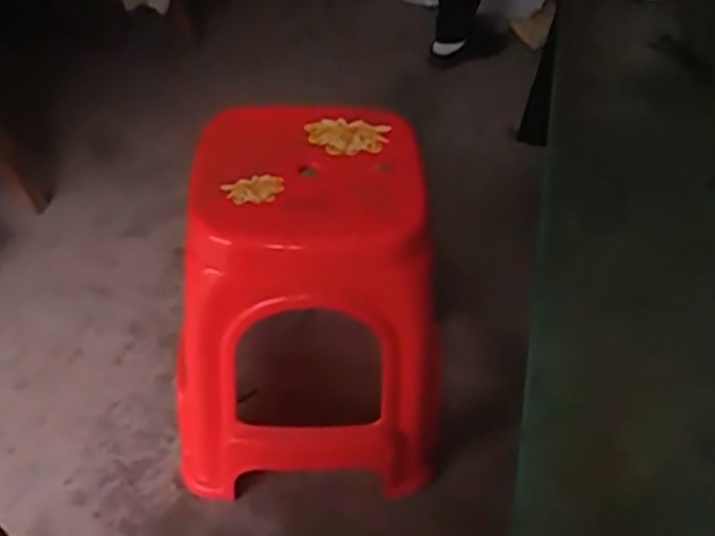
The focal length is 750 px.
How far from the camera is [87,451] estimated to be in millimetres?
1167

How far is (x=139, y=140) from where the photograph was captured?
1.75 m

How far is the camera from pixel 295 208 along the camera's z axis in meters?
0.86

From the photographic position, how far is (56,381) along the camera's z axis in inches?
50.51

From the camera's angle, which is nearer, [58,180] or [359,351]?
[359,351]

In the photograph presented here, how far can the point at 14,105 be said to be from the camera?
180.6cm

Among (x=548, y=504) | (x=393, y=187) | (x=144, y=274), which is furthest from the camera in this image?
(x=144, y=274)

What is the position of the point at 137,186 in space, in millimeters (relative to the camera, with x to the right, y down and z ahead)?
(-483, -180, 1655)

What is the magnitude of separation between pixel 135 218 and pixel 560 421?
4.076ft

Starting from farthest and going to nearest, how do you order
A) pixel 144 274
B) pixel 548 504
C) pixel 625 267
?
pixel 144 274 > pixel 625 267 > pixel 548 504

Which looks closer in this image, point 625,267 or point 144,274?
point 625,267

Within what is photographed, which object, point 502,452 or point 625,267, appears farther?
point 502,452

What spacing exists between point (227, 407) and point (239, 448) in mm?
65

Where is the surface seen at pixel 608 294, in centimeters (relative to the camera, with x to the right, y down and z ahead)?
(35.7, 3.8, 107.4)

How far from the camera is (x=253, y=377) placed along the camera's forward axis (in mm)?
1381

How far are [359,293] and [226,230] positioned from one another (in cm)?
17.7

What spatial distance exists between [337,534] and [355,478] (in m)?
0.08

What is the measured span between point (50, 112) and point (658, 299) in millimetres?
1473

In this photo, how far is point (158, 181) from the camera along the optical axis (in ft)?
5.38

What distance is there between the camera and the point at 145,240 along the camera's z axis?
59.47 inches

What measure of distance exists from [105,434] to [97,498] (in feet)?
0.34

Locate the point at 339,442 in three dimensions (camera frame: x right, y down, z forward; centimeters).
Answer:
(-2.3, 23.1, 99.6)

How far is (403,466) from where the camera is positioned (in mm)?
1081
